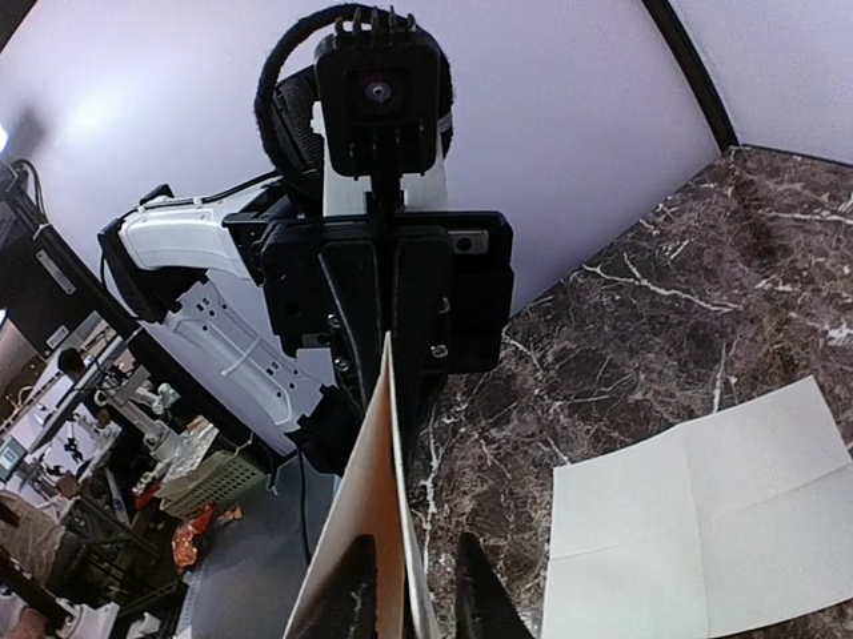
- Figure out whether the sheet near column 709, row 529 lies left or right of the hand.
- right
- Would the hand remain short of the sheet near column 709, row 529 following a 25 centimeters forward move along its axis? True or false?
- false
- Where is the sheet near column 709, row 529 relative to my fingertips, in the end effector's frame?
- right: 21.5 centimeters, then down: 16.3 centimeters, then forward: 10.9 centimeters
